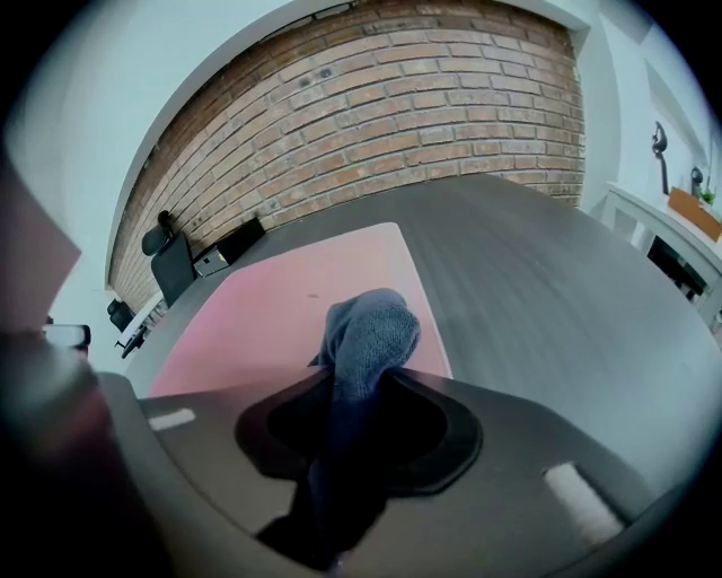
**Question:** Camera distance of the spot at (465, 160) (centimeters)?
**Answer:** roughly 46.0 centimeters

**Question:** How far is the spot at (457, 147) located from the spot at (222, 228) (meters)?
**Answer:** roughly 1.030 meters

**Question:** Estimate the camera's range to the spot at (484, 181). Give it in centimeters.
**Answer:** roughly 38.9 centimeters

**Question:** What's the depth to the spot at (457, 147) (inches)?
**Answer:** roughly 17.2 inches

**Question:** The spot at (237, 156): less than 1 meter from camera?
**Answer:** yes

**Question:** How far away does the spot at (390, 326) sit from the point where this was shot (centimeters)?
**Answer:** roughly 9.5 centimeters

